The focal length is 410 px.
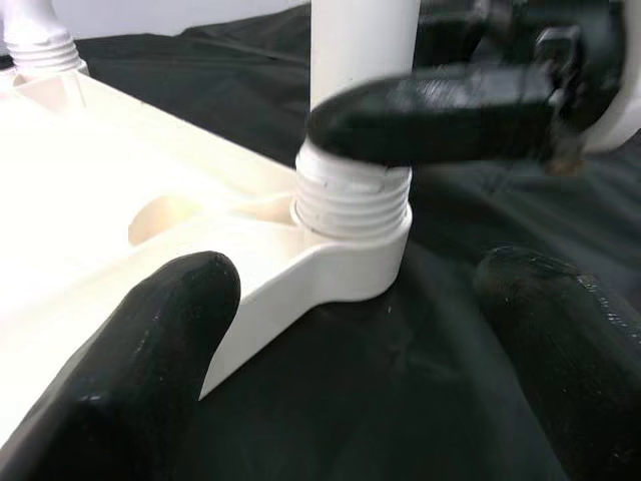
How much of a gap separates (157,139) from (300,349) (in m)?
0.191

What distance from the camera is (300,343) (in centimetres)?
17.3

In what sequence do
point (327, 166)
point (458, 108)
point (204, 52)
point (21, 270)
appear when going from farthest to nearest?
point (204, 52)
point (21, 270)
point (327, 166)
point (458, 108)

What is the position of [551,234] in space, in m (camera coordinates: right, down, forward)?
(0.126, -0.001, 0.233)

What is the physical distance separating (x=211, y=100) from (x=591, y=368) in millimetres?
388

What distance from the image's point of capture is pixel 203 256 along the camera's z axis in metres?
0.090

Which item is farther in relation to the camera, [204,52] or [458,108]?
[204,52]

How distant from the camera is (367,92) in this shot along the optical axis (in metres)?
0.121

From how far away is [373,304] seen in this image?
0.627 feet

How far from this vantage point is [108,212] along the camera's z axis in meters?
0.238

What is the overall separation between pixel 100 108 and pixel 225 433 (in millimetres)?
274

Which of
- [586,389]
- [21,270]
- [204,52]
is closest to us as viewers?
[586,389]

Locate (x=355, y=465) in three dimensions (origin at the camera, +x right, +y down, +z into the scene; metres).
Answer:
(0.009, 0.075, 0.135)

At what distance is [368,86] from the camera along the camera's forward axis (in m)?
0.123

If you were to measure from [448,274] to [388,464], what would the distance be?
0.328 ft

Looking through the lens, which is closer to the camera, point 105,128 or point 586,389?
point 586,389

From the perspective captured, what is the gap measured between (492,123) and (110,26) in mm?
521

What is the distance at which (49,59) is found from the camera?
30.9cm

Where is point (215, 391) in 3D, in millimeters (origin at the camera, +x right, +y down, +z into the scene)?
(-42, 58, 155)

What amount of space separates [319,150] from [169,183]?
14.9cm

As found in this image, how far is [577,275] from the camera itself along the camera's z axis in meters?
0.075

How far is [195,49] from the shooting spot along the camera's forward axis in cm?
52.0

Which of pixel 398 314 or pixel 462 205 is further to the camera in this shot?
pixel 462 205
